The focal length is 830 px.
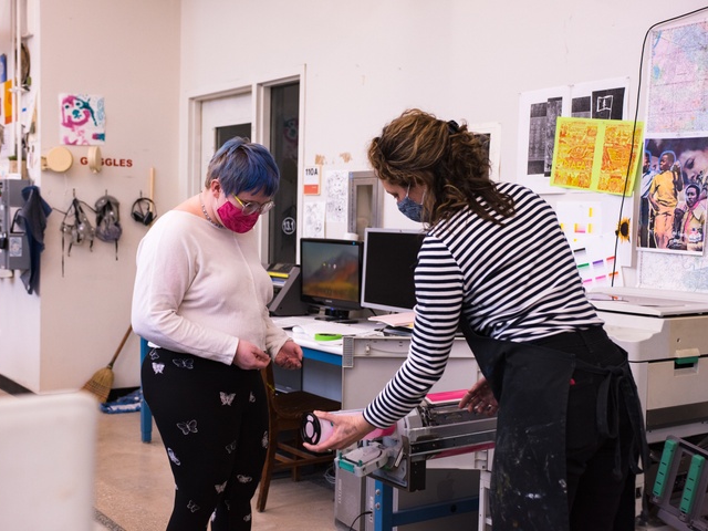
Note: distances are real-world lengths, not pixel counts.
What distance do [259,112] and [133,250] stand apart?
1392 millimetres

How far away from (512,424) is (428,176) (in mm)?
503

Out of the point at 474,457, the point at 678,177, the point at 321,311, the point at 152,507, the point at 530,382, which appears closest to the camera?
the point at 530,382

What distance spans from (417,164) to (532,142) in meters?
1.77

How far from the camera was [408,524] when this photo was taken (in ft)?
9.29

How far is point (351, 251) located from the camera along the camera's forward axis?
3.85m

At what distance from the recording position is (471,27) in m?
3.53

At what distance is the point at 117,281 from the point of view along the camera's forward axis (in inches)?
216

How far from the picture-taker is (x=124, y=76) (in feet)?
17.8

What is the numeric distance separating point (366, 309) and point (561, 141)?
1.33m

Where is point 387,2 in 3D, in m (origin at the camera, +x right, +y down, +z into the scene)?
(0.16, -1.26, 3.97)

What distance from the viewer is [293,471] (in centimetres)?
398

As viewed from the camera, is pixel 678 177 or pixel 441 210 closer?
pixel 441 210

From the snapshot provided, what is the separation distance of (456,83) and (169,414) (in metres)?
2.18

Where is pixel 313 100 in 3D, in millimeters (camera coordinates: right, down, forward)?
(-218, -892, 4456)

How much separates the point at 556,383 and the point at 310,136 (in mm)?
3172

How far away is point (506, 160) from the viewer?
3370 millimetres

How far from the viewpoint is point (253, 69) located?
4886 millimetres

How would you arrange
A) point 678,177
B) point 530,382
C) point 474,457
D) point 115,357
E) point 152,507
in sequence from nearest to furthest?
point 530,382 < point 474,457 < point 678,177 < point 152,507 < point 115,357

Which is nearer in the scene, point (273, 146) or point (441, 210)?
point (441, 210)

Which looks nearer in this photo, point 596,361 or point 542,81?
point 596,361

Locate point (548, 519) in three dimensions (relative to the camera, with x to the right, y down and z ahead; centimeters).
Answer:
(36, 47, 152)

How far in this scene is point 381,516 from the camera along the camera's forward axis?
2288 mm
